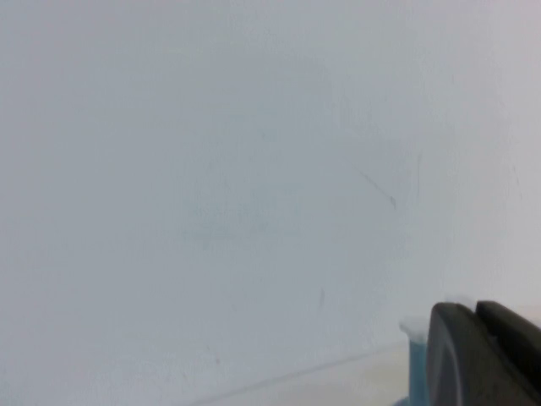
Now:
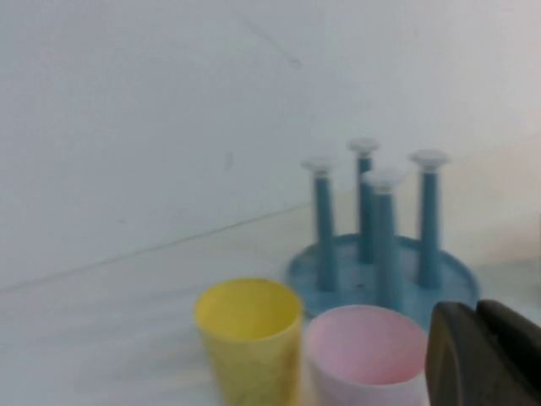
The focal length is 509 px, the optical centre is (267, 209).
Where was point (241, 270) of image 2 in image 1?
out of view
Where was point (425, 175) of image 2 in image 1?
hidden
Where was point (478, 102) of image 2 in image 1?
out of view
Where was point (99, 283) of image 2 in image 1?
out of view
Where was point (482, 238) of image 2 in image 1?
out of view
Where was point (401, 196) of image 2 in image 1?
hidden
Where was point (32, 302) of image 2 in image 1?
out of view
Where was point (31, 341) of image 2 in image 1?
out of view
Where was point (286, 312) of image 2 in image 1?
out of view
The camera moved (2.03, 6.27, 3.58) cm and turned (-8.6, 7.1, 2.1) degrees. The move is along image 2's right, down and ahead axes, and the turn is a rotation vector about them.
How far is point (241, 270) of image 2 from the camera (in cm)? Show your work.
Same point in image 1: out of view, so can't triangulate
Depth ≈ 56.8 cm
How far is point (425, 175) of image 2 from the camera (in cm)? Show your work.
Same point in image 1: hidden, so can't triangulate
Depth ≈ 47.8 cm
